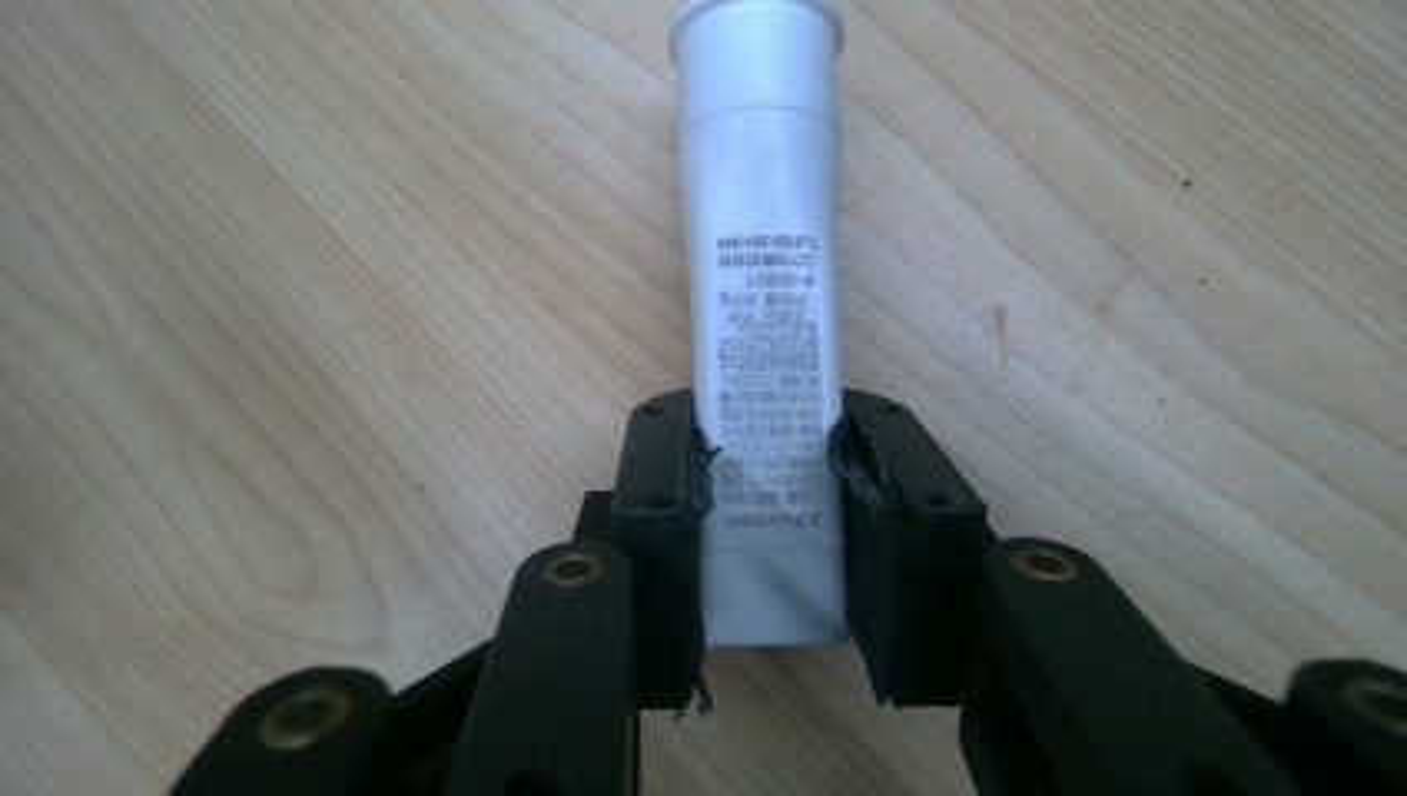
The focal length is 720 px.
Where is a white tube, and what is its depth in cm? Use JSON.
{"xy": [758, 300], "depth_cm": 7.7}
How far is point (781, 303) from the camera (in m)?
0.077
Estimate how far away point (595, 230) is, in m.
0.119
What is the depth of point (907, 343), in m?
0.116
